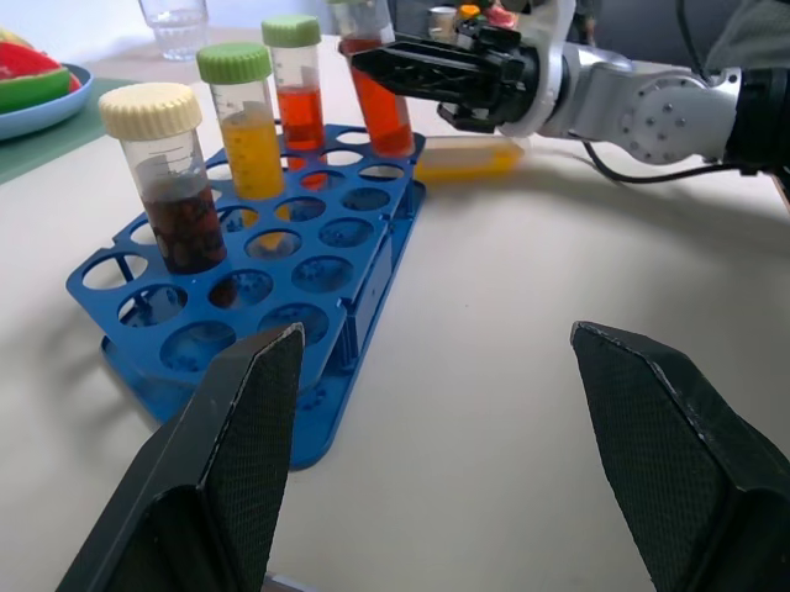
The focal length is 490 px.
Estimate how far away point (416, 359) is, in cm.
23.5
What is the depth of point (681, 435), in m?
0.066
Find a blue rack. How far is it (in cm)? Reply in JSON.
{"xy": [316, 259], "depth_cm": 23.2}
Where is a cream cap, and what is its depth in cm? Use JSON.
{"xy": [143, 111], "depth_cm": 17.6}
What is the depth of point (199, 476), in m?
0.058
